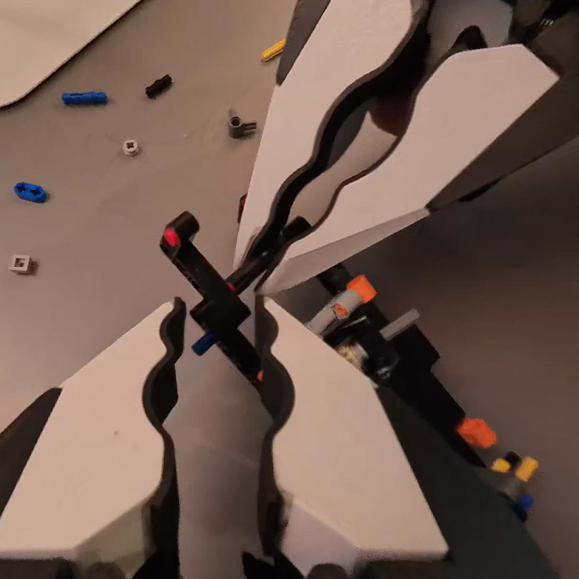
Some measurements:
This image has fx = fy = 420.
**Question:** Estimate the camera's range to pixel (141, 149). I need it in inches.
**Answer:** 9.1 inches, roughly.

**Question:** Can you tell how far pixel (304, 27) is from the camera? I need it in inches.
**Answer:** 5.6 inches, roughly.

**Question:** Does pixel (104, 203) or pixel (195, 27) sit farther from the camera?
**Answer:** Pixel (195, 27) is further.

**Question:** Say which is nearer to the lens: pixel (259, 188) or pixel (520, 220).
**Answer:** It's pixel (259, 188).

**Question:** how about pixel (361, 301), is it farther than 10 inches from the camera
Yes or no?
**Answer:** no

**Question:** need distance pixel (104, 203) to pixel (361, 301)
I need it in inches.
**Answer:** It's about 5.5 inches.

